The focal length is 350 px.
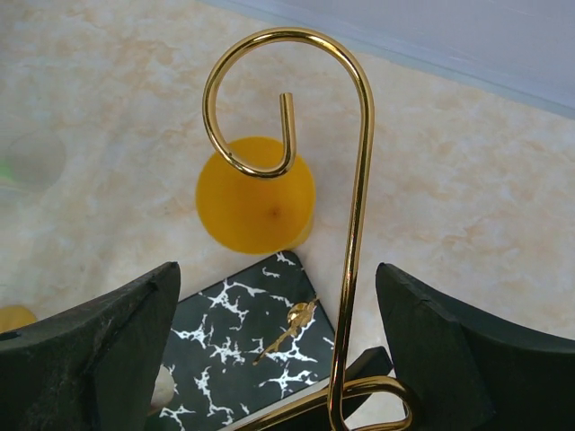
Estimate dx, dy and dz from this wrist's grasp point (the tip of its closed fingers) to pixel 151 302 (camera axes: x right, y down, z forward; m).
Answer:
(-0.040, 0.007, -0.035)

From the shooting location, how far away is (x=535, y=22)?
32.5cm

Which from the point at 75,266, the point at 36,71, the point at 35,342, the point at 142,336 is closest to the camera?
the point at 35,342

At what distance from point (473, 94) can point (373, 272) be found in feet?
0.769

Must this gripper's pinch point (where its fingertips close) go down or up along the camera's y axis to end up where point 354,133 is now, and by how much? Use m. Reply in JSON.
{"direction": "up", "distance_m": 0.119}

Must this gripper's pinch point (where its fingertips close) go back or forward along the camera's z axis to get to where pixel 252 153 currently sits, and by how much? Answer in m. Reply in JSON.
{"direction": "forward", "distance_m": 0.103}

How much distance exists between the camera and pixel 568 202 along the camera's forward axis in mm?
379

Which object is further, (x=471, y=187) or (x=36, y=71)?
(x=36, y=71)

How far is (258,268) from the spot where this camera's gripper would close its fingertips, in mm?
236

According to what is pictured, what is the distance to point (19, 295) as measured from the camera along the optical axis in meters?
0.421

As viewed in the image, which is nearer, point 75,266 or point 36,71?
point 75,266

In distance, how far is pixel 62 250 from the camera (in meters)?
0.422

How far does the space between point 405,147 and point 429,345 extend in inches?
13.37

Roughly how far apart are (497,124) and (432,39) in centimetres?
12.0

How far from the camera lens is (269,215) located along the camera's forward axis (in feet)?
0.796

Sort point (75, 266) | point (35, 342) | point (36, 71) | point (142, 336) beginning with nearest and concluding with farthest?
point (35, 342), point (142, 336), point (75, 266), point (36, 71)

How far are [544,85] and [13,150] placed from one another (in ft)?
2.105

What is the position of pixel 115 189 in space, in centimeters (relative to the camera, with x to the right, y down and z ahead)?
(-20.9, -3.5, 42.5)

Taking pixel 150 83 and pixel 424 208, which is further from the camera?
pixel 150 83

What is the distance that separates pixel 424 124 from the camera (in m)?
0.402

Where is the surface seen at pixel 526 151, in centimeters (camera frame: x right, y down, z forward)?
(26.8, -7.5, 38.9)

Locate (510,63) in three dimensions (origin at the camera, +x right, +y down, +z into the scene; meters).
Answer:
(0.245, -0.170, 0.381)

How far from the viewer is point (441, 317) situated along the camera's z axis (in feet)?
0.289

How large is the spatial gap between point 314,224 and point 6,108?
42.2 centimetres

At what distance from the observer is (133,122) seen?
0.432 metres

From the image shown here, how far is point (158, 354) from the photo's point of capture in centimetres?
12.2

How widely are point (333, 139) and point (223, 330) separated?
24.7 centimetres
